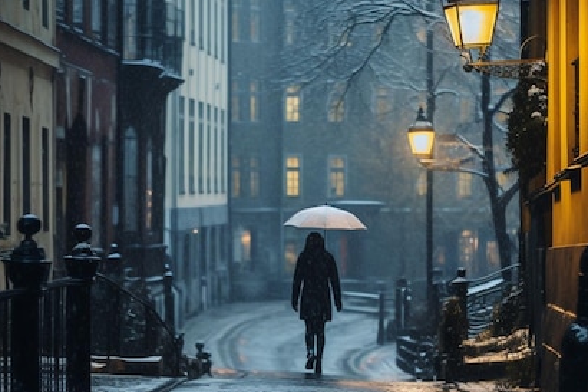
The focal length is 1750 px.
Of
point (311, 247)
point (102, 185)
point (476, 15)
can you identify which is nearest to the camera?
point (476, 15)

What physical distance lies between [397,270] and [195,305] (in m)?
20.8

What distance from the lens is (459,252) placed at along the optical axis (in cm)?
7700

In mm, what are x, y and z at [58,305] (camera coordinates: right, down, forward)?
(-1453, 671, 10811)

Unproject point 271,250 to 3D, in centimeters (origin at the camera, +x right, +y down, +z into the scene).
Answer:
(-97, 238, 7641)

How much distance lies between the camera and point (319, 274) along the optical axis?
20958mm

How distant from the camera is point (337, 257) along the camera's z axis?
77.4 metres

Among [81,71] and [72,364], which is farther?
[81,71]

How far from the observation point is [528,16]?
21.4 m

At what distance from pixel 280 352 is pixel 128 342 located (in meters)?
20.4

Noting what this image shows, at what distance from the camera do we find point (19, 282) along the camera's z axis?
31.5 feet

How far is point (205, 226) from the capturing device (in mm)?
61235

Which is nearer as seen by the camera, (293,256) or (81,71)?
(81,71)

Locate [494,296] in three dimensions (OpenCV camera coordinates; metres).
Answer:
(3.69, 1.85, 32.25)

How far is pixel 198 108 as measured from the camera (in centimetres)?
6012

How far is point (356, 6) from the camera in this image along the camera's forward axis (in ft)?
113

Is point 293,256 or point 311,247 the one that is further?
point 293,256

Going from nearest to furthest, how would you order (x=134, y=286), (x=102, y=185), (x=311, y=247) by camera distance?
1. (x=311, y=247)
2. (x=134, y=286)
3. (x=102, y=185)

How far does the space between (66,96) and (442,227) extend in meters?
45.7

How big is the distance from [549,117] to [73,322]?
6.75m

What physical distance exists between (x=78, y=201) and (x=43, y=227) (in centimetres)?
467

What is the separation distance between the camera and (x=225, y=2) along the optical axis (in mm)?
66550

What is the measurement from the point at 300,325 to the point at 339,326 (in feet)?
4.28
